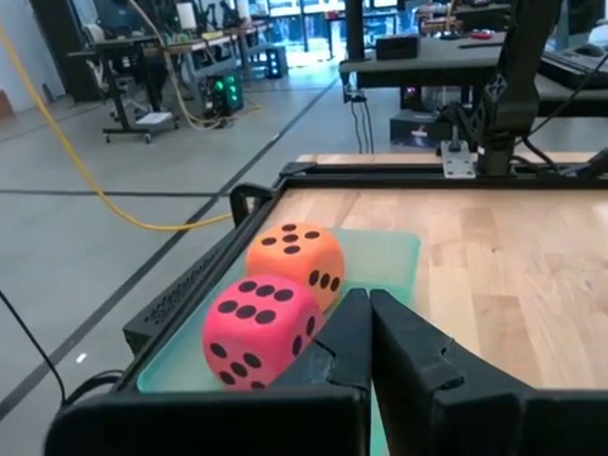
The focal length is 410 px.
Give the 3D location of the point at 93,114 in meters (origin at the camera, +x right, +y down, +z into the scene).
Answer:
(-2.628, -1.418, 5.286)

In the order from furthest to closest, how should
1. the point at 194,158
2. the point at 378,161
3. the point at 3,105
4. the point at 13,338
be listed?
the point at 3,105 → the point at 194,158 → the point at 13,338 → the point at 378,161

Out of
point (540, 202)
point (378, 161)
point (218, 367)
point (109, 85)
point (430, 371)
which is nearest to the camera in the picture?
point (430, 371)

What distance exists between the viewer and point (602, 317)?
38.0 cm

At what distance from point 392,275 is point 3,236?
9.604 ft

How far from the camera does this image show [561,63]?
40.39 inches

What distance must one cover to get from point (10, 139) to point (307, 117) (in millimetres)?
3259

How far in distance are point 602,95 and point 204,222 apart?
2.092 meters

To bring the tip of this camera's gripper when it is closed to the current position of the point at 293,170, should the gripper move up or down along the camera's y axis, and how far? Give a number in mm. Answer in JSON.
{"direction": "up", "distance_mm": 128}

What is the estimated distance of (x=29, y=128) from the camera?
506.6 cm

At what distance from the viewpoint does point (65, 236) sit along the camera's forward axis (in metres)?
2.546

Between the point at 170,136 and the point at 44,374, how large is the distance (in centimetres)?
312.7

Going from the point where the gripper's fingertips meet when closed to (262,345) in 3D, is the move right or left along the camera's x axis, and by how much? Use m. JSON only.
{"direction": "left", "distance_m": 0.047}

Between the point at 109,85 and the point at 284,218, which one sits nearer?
the point at 284,218

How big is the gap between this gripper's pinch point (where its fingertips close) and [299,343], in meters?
0.237

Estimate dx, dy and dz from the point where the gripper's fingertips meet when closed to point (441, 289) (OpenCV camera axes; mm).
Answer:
(138, 49, 343)

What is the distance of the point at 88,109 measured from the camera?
17.794 feet

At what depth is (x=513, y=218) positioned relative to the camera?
56.5 centimetres

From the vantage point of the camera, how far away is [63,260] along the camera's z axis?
228.6cm

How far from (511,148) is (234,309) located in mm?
528

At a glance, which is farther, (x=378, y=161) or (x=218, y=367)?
(x=378, y=161)

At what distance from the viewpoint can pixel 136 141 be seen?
4252mm

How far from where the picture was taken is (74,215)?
9.171 ft

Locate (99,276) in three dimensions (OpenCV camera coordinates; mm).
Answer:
(-1019, 244, 2107)

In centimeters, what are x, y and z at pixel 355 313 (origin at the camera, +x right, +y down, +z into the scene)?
(1.1, 1.9, 8.9)

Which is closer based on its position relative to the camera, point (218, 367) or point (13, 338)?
point (218, 367)

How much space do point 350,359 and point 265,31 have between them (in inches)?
245.84
